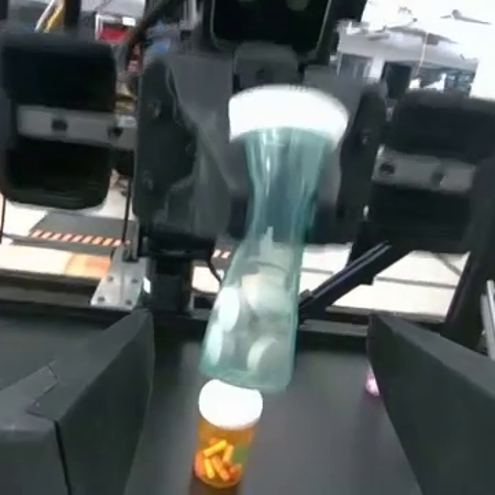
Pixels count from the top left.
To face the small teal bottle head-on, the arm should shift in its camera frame up.
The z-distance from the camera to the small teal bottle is 4 inches.
